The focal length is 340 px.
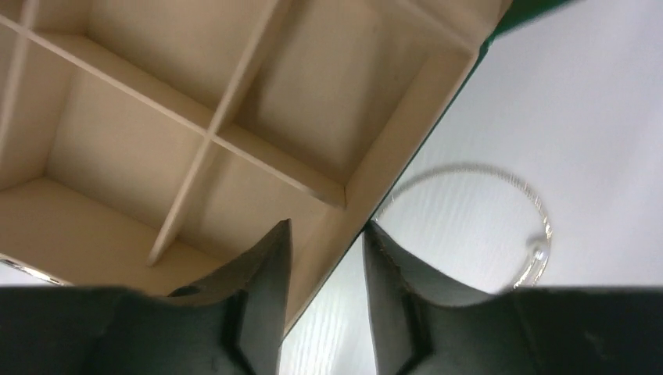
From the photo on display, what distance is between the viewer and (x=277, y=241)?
0.115 meters

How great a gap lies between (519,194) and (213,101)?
0.179 m

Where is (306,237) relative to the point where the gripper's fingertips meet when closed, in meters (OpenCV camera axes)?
(-0.012, 0.012, 0.049)

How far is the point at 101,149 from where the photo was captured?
0.575ft

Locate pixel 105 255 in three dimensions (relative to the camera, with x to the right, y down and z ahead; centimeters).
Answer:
(-10.7, 3.2, 16.1)

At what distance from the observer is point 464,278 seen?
0.218 metres

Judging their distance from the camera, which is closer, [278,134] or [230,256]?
[278,134]

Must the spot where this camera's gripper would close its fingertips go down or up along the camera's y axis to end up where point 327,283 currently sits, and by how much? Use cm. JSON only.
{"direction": "down", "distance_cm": 4.5}

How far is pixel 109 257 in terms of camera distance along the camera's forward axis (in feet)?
0.528

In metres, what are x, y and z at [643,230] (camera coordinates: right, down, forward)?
(0.192, 0.026, 0.205)

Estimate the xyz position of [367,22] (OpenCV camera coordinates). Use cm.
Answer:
(1.8, -7.9, 16.0)

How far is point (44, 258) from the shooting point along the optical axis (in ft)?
0.476

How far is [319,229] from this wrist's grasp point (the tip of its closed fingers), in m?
0.046

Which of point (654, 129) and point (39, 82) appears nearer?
point (39, 82)

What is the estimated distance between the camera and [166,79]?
0.168 meters

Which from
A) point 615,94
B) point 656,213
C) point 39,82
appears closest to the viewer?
point 39,82

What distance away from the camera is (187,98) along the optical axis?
16.8 cm

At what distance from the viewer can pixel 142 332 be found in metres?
0.036

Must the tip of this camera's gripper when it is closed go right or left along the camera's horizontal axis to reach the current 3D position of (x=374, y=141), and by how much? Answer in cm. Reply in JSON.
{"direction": "right", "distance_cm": 2.5}

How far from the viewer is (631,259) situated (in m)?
0.212

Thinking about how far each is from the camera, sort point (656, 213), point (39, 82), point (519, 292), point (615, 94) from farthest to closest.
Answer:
1. point (656, 213)
2. point (615, 94)
3. point (39, 82)
4. point (519, 292)

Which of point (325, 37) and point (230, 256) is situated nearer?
point (325, 37)

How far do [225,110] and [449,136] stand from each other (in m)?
0.117

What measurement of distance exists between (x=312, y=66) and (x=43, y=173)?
15.3cm

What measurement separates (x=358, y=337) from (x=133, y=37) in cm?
22.5

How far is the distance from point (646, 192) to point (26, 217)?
329 millimetres

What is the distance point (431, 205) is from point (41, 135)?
207mm
